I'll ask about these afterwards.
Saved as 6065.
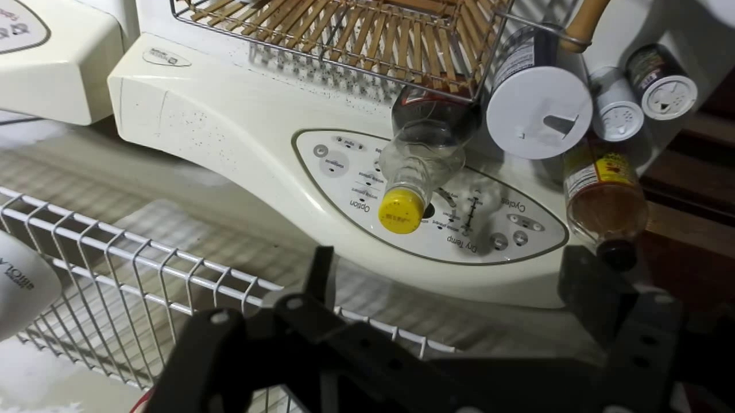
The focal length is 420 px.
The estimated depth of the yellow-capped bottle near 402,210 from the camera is 12.8in.
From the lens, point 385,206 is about 13.0in away.
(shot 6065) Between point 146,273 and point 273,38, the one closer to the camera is point 146,273.
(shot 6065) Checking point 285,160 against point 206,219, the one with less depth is point 285,160.
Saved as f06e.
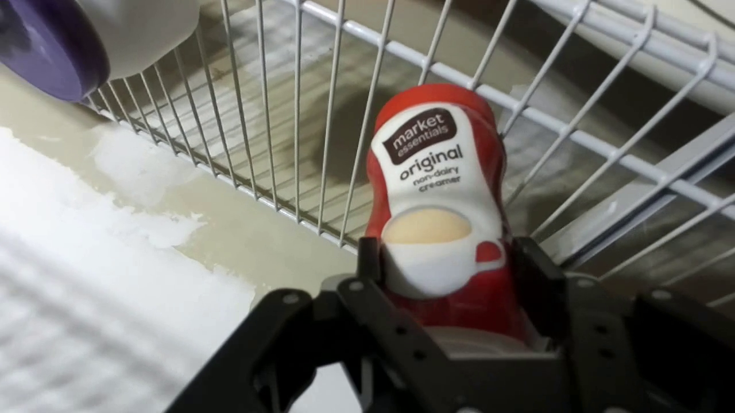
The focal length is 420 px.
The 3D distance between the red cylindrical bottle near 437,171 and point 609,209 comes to 4.7in.
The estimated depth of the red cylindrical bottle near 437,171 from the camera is 6.6in.
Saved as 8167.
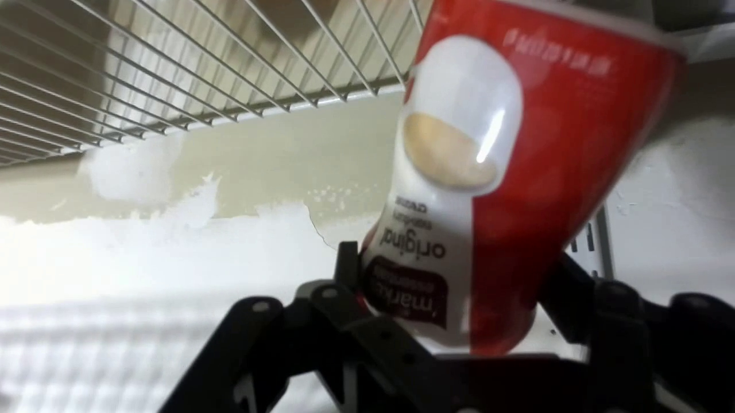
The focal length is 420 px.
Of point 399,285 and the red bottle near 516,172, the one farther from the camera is point 399,285.
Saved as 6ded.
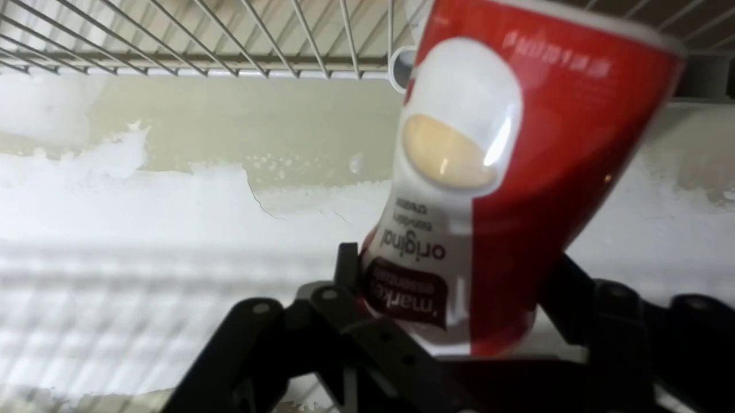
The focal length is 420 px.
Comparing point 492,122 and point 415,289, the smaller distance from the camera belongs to point 492,122.
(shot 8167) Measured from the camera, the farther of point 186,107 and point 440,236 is point 186,107.
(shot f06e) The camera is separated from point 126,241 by 16.5in.
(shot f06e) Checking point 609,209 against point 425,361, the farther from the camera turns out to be point 609,209.
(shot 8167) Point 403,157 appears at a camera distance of 5.0in.
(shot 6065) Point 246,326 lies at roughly 4.5in from the camera.
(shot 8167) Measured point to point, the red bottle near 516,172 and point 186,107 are 12.0in apart.
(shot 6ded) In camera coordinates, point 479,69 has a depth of 4.2in.
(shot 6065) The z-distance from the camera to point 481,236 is 19.6in.
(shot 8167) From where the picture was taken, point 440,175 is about 4.7in away.
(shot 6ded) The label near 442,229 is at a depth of 5.0in.
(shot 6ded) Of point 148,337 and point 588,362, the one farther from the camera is point 148,337.
